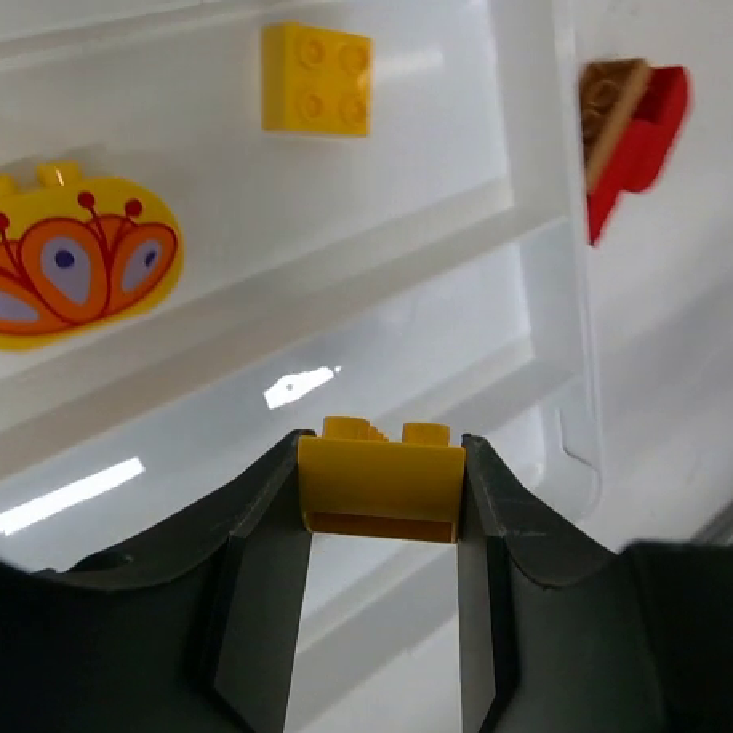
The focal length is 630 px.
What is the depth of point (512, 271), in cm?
30.1
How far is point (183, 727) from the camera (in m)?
0.073
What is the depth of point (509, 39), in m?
0.248
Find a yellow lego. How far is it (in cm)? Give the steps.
Position in the image: (314, 68)
Edges: (262, 76), (369, 81)
Size in the image = √((369 − 262)² + (81 − 76)²) = 107 px
True size ≈ 3.5 cm
Distance = focal length × true size ÷ size in the image = 630 × 3.5 ÷ 107 = 20.6 cm
